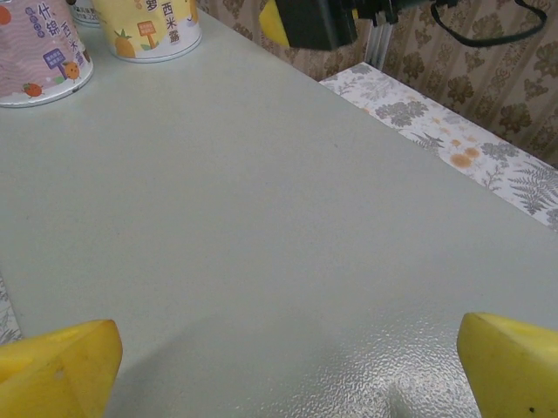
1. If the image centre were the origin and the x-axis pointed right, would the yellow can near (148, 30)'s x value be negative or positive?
negative
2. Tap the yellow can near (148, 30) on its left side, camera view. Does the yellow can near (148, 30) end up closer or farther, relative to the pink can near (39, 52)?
farther
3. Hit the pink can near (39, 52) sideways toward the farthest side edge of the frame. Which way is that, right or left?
right
